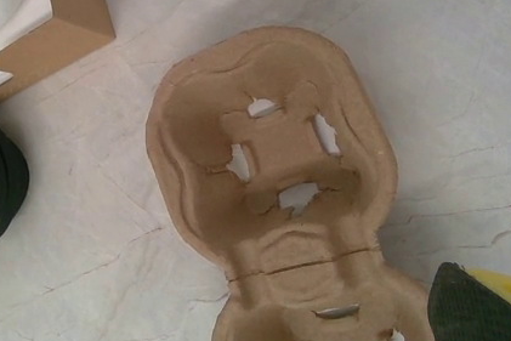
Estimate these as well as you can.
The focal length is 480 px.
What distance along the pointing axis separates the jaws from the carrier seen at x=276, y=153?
Looks like 154 millimetres.
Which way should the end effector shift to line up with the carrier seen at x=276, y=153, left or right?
right
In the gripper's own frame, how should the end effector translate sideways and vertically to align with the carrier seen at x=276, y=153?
It's 43 millimetres right and 58 millimetres down in the gripper's frame.
